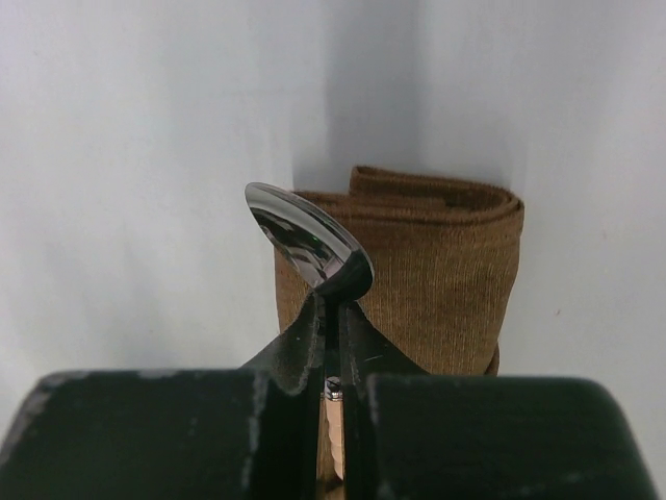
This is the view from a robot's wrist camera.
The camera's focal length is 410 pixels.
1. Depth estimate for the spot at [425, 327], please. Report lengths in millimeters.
The depth is 159 mm.
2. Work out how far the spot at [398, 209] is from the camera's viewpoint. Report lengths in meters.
It's 0.143 m away.
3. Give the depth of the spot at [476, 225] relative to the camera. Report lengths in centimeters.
Estimated at 13.7 cm.
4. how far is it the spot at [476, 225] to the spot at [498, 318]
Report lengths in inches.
It's about 1.6 in.
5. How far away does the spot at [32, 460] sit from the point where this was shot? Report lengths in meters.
That's 0.030 m.
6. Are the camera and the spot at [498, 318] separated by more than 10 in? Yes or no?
No
